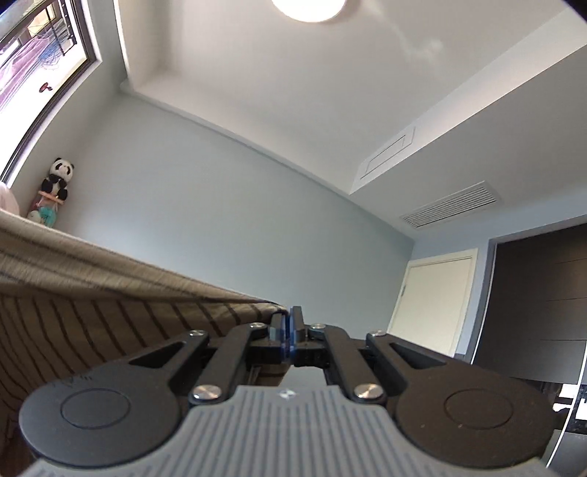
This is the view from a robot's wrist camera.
Along the viewing direction, how far away is point <192, 210>?
About 2.07m.

If you measured from the camera, would point <411, 84> or point <196, 134> be closer?
Point <411, 84>.

Which one is closer up, point <172, 212> or point <277, 392>?
Point <277, 392>.

